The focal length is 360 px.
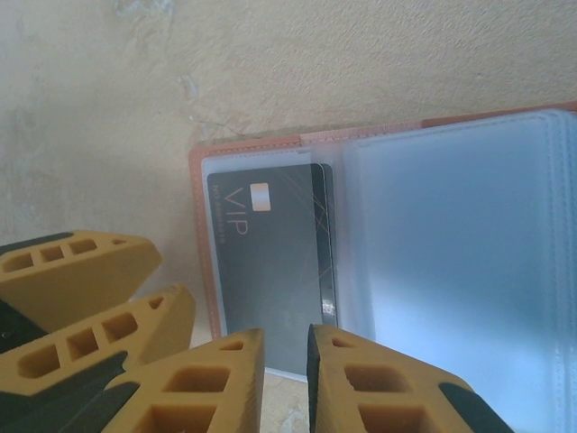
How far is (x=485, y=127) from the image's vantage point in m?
0.101

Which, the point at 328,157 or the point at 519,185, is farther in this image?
the point at 328,157

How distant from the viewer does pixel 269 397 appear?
0.558 feet

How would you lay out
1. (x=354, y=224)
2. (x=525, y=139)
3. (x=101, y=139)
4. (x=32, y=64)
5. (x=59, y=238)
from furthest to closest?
1. (x=32, y=64)
2. (x=101, y=139)
3. (x=59, y=238)
4. (x=354, y=224)
5. (x=525, y=139)

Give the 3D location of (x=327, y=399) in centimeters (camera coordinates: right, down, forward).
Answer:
(0.7, 3.3, 6.3)

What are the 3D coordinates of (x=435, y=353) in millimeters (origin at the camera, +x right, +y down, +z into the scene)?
(50, 46, 118)

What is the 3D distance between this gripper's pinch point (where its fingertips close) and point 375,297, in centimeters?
4.4

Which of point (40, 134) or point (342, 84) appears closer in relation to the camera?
point (342, 84)

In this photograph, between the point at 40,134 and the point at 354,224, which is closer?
the point at 354,224

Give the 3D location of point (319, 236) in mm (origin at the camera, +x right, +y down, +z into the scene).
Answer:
(12, 8, 131)

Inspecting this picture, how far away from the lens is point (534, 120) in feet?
0.312

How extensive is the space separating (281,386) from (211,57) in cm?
15.2

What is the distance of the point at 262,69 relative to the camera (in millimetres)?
141

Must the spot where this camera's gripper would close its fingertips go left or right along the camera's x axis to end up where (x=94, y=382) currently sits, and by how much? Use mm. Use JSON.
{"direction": "left", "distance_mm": 56}

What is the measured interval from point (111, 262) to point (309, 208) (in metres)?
0.094

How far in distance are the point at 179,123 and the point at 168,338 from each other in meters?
0.097

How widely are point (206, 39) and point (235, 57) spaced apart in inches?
0.71

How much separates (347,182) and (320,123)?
0.089ft

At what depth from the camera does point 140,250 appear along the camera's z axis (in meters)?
0.164

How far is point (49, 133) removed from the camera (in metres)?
0.223

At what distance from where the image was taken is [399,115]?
0.392 ft

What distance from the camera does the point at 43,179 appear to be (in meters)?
0.236

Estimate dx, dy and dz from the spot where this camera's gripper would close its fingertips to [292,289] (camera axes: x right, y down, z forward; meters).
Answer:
(0.002, -0.004, 0.047)

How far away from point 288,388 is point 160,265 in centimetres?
9.1

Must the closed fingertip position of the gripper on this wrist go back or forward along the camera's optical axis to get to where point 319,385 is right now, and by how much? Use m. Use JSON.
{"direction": "back", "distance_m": 0.022}

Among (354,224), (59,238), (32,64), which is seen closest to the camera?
(354,224)

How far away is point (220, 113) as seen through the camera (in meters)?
0.155
